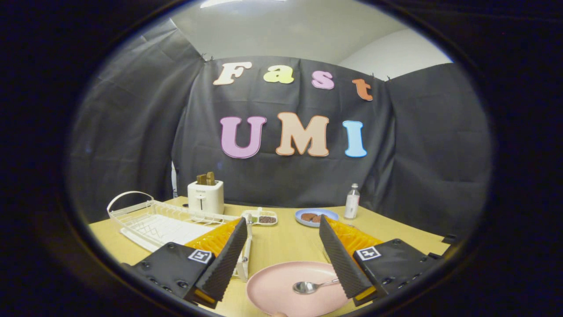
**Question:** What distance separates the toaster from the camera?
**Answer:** 462 mm

